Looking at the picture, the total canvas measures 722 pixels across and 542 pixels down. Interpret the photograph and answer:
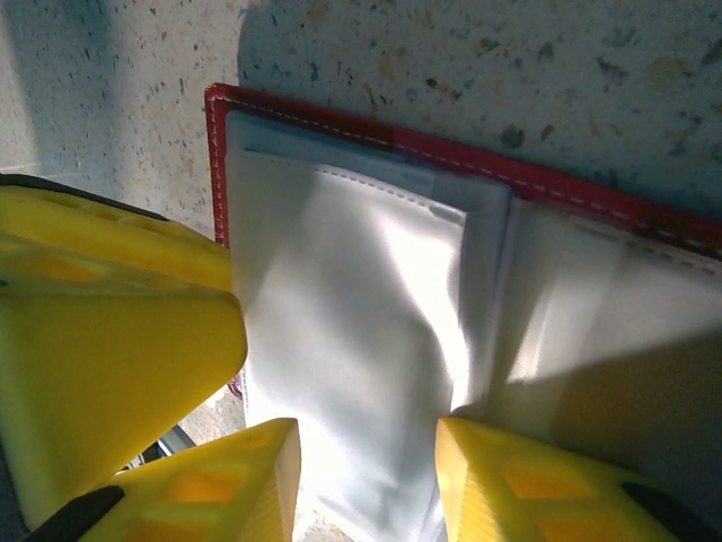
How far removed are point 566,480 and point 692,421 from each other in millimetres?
19

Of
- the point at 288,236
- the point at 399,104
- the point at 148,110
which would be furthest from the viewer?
the point at 148,110

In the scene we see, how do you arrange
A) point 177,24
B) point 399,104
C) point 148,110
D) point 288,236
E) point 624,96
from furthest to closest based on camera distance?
point 148,110, point 177,24, point 288,236, point 399,104, point 624,96

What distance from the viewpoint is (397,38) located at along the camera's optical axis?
7.6 centimetres

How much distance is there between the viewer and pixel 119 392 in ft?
0.220

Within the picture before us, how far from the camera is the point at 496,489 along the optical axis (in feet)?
0.203

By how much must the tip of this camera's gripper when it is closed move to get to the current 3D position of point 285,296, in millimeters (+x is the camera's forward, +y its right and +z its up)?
(15, -20, 30)

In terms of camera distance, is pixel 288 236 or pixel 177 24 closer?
pixel 288 236

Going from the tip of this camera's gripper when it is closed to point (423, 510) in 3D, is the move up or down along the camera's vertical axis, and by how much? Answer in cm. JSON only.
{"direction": "down", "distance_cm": 2.1}

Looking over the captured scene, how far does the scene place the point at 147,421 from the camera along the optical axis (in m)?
0.072

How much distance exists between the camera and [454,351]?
0.267 ft

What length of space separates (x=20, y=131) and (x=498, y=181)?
0.337m

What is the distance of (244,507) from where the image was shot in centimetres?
5.8

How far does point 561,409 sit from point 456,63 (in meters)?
0.059

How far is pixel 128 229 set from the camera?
0.101 metres

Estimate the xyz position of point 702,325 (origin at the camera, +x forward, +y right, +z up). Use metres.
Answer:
(0.056, 0.044, -0.006)

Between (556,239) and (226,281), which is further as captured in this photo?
(226,281)

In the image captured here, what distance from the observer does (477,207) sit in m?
0.070

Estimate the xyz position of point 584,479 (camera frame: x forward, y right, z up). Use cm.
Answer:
(6.4, 3.3, -3.0)

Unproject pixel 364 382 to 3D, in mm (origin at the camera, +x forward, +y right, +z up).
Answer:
(100, 1, -24)

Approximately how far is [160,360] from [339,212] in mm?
42

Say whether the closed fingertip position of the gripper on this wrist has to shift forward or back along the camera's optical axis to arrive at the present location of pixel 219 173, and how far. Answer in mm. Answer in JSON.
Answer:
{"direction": "forward", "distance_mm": 34}

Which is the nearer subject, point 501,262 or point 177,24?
point 501,262

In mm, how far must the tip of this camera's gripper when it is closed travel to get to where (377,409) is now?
9

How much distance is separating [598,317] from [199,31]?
0.382 ft

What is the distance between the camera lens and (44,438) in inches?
2.33

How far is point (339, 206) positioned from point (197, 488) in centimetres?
5.5
